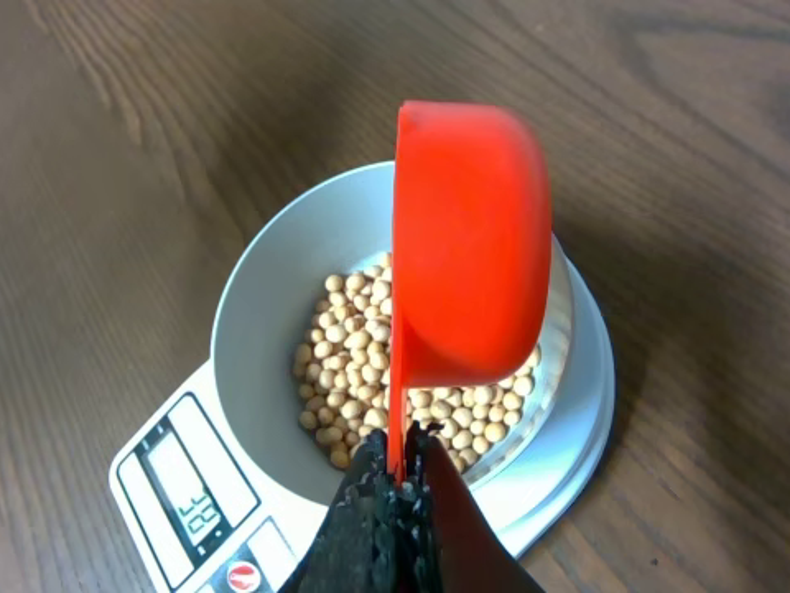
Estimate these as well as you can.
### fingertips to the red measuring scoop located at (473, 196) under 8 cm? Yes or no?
yes

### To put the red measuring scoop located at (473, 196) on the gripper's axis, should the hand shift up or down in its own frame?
up

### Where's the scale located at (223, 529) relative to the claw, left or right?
left

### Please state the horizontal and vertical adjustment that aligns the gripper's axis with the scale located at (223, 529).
left by 6.9 cm, down by 11.3 cm

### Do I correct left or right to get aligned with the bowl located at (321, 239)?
left

